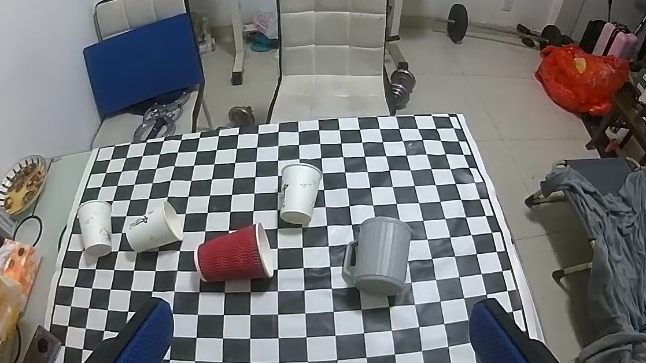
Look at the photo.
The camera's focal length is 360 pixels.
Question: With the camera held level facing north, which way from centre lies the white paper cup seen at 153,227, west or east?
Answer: west

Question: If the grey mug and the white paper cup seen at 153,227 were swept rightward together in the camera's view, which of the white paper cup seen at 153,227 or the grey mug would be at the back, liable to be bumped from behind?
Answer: the white paper cup

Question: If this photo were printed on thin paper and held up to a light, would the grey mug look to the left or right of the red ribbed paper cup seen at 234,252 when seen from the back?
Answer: left

